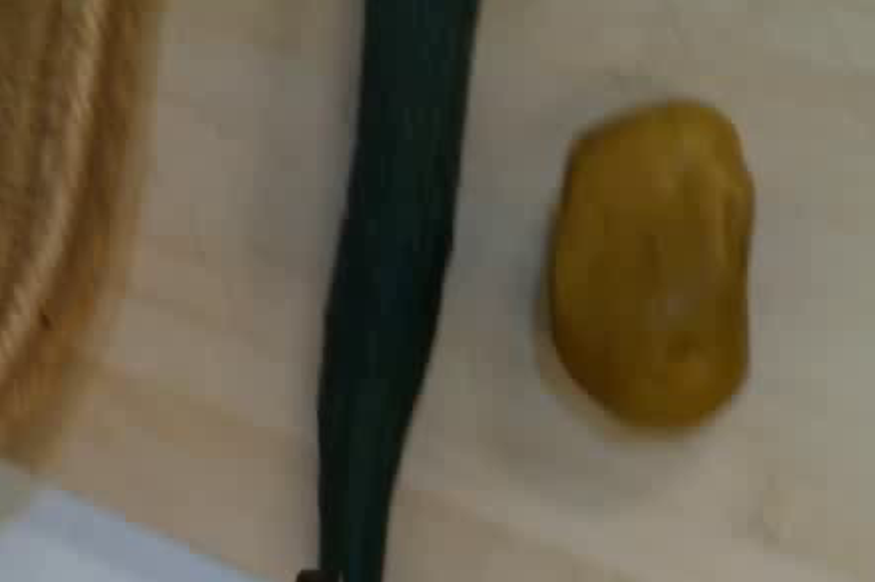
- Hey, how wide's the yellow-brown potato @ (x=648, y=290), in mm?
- about 54 millimeters
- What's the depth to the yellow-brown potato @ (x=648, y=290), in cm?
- about 33.7 centimeters
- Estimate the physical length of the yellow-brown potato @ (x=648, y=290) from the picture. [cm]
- about 9.1 centimeters
